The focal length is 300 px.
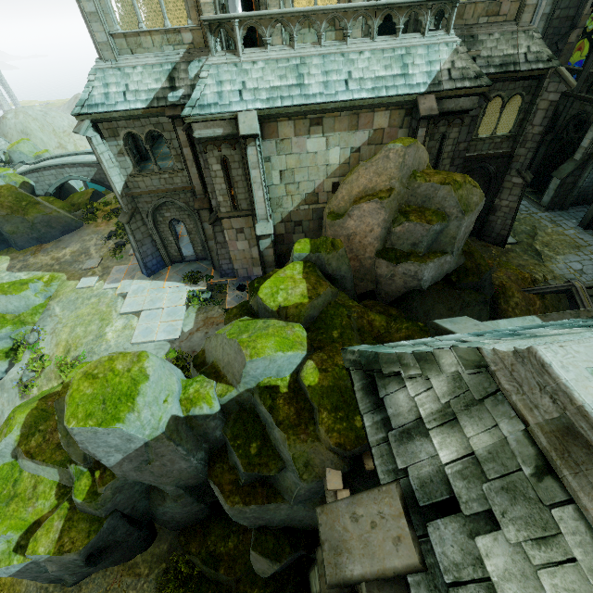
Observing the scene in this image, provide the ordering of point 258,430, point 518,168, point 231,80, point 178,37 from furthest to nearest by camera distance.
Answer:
point 518,168 → point 178,37 → point 231,80 → point 258,430

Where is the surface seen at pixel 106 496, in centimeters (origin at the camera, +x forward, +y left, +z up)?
(808, 519, -544)

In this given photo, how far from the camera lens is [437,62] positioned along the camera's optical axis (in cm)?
1130

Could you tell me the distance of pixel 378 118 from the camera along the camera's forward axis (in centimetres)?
1209

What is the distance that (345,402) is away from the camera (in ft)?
25.9

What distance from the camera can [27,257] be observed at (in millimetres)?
21109

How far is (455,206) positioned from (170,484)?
13.3 m

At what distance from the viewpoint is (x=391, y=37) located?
11125mm

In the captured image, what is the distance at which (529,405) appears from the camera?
2.57 m

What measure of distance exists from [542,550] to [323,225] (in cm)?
1204

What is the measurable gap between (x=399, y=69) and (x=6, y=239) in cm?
2791

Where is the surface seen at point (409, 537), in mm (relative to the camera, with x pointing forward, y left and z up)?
(2891, -1098, -2353)

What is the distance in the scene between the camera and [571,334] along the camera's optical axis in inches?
121

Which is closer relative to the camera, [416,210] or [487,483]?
[487,483]

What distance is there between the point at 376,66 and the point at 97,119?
38.4 feet

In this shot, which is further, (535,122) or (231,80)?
(535,122)

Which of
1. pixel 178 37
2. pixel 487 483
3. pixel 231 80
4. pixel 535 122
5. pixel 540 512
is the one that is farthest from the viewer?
pixel 535 122

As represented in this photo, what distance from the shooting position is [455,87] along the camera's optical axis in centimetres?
1134

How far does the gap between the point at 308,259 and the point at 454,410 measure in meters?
8.99

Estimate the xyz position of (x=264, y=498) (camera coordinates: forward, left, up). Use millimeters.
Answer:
(8070, 870, -5485)

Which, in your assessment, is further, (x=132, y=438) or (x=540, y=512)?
(x=132, y=438)

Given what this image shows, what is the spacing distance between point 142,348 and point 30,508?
6.56 metres

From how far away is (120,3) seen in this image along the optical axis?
1387 cm
